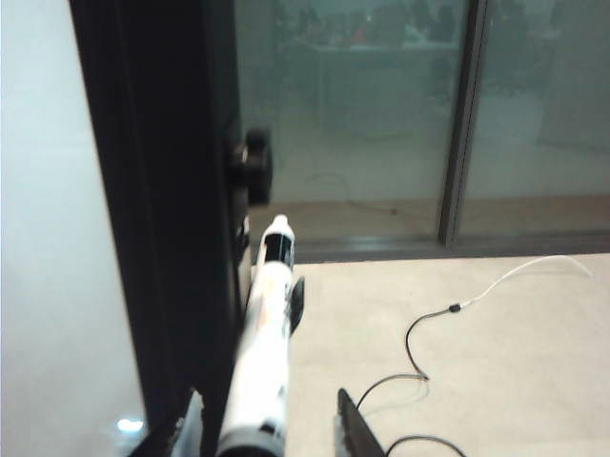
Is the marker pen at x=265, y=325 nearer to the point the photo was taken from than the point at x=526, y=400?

yes

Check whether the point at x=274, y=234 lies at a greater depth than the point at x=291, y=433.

no

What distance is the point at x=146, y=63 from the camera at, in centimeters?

9.5 centimeters

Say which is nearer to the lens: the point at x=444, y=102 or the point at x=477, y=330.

the point at x=477, y=330

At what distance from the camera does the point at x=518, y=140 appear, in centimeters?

177.6 centimeters

